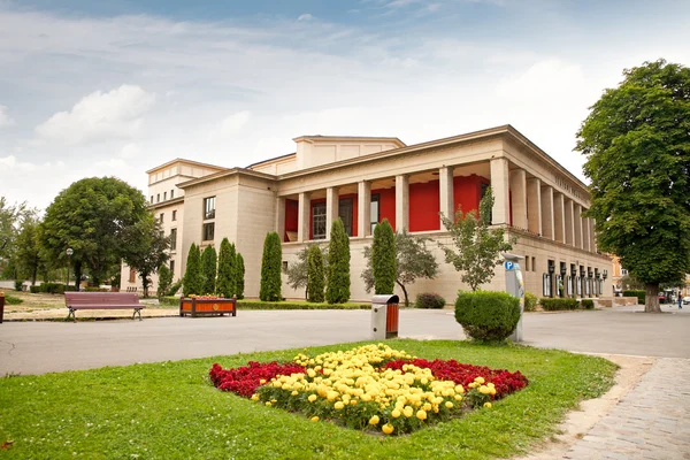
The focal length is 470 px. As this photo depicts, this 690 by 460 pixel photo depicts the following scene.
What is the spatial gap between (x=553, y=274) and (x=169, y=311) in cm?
3034

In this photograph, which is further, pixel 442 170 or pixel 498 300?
pixel 442 170

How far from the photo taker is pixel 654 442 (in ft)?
14.1

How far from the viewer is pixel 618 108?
3077 centimetres

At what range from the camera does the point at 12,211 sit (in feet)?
137

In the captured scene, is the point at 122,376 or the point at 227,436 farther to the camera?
the point at 122,376

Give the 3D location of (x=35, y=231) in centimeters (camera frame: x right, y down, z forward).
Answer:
(-3211, 18, 4919)

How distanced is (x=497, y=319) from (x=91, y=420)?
27.4 feet

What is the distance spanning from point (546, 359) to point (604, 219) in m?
26.3

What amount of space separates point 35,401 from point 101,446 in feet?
5.61

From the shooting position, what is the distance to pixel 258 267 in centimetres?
4441

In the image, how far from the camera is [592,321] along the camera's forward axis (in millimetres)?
21078

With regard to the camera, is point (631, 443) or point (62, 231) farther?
point (62, 231)

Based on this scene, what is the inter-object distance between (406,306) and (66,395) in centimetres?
2912

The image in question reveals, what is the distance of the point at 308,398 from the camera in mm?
4766

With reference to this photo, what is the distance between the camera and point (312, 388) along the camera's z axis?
515cm

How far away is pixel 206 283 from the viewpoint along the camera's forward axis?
3775 cm

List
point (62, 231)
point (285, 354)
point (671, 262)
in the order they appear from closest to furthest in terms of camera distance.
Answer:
point (285, 354)
point (671, 262)
point (62, 231)

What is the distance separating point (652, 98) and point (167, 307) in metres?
31.3

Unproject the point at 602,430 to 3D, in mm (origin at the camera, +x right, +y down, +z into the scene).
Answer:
(2514, 1963, 4645)

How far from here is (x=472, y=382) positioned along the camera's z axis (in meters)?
6.00

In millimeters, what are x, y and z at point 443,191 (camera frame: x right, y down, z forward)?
(7210, -2825, 34812)

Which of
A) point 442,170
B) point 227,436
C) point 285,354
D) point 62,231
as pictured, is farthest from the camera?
point 62,231
